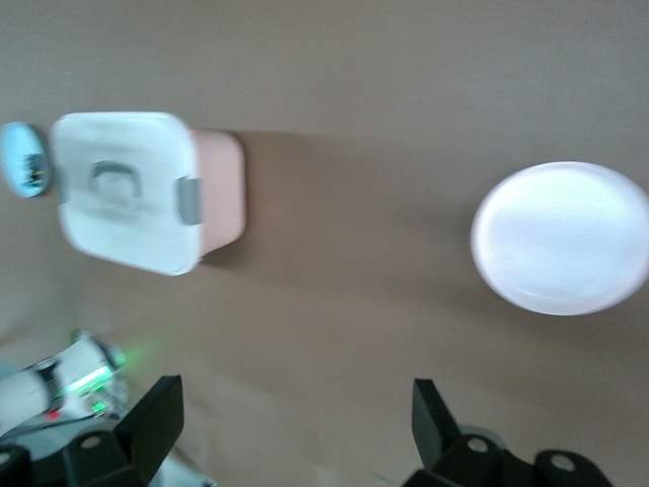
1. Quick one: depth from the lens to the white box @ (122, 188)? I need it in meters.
~0.612 meters
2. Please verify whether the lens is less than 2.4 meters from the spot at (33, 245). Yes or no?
yes
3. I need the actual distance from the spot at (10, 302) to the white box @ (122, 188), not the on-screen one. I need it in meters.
~0.978 meters
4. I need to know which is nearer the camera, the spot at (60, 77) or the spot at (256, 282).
the spot at (256, 282)
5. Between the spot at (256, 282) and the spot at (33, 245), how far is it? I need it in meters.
~0.792 meters
